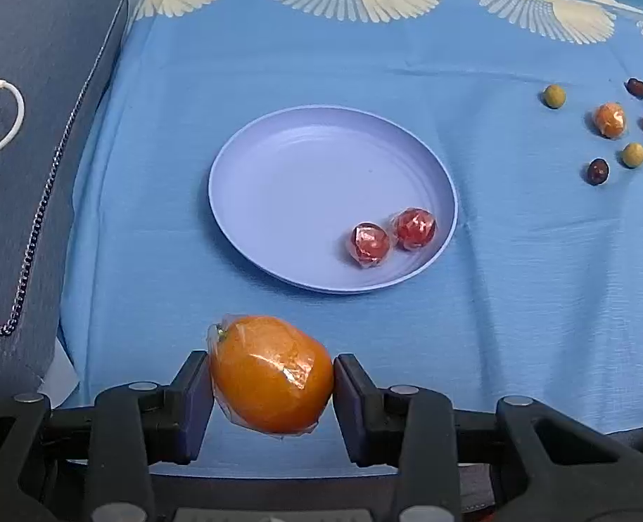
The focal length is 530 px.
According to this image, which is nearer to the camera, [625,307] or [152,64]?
[625,307]

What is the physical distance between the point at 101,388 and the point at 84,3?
0.37 meters

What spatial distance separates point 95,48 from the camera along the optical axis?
46.7 cm

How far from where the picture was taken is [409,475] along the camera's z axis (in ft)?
0.24

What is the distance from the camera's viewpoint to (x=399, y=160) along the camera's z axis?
455mm

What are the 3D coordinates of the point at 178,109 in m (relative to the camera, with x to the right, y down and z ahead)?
(-0.139, -0.148, 0.485)

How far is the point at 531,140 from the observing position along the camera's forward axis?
503 millimetres

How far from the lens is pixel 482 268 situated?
40.0cm

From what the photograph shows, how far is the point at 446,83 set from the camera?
0.54 meters

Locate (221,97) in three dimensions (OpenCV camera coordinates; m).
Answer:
(-0.099, -0.165, 0.501)

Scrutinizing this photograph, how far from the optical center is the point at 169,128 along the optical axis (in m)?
0.47

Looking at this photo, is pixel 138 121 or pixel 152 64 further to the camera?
pixel 152 64

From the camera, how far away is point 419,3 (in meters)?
0.64

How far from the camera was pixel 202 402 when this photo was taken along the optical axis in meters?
0.11

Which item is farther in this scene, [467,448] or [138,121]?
[138,121]

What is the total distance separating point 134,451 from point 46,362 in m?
0.27

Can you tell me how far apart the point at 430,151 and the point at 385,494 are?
28.4 cm

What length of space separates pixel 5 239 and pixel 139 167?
0.531ft

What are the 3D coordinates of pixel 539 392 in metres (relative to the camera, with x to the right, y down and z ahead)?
(0.157, 0.095, 0.345)

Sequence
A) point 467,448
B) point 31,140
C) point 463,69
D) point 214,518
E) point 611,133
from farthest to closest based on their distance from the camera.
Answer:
point 463,69, point 611,133, point 31,140, point 467,448, point 214,518

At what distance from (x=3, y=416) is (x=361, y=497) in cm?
26.6

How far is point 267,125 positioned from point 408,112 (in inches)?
6.03

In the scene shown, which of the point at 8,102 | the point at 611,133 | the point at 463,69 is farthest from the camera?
the point at 463,69
